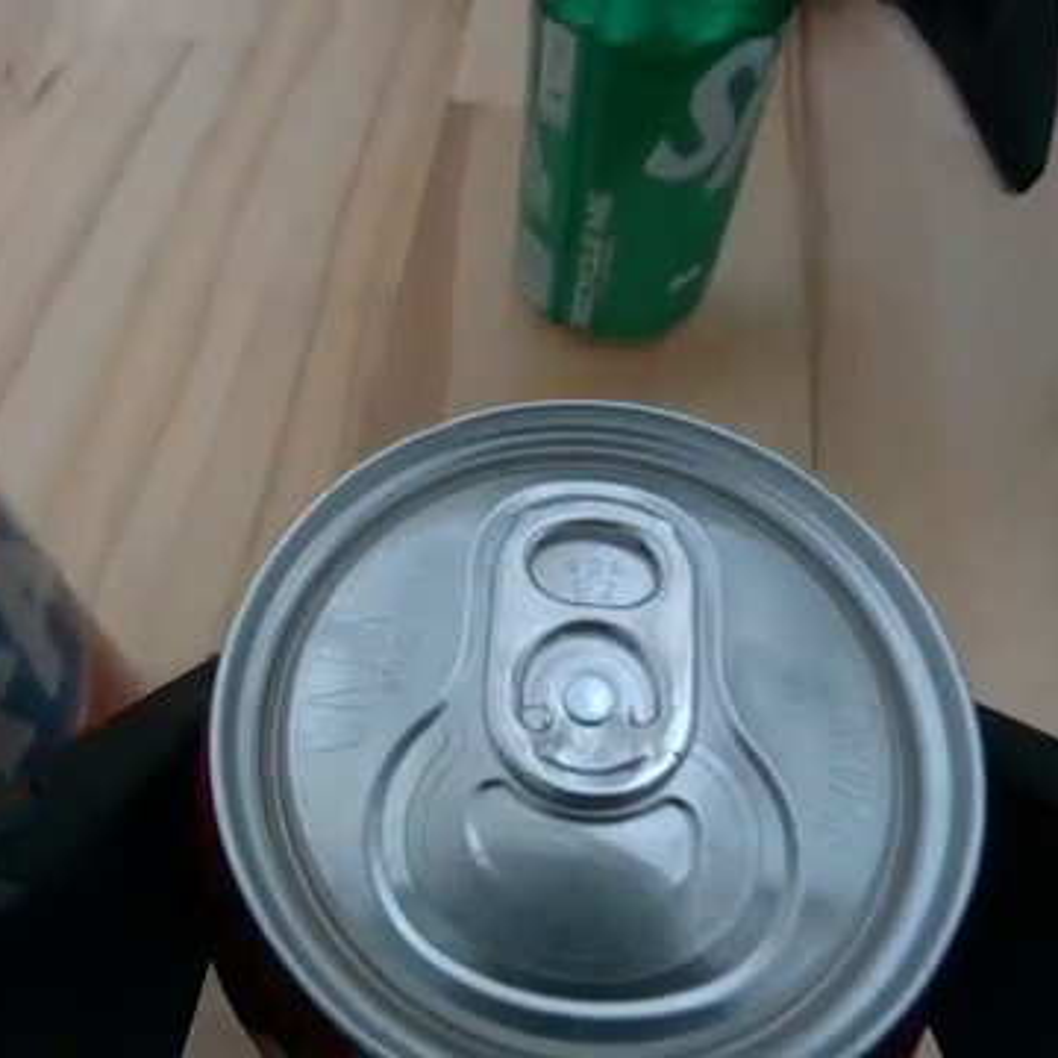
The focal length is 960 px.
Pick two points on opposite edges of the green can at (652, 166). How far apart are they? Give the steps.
Physical span ≈ 6.0 cm
Edge pixels: (524, 156), (741, 173)
Span in pixels = √((741 − 524)² + (173 − 156)²) = 218 px
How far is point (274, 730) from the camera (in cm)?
7.5
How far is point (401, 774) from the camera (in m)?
0.072
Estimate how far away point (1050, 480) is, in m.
0.287
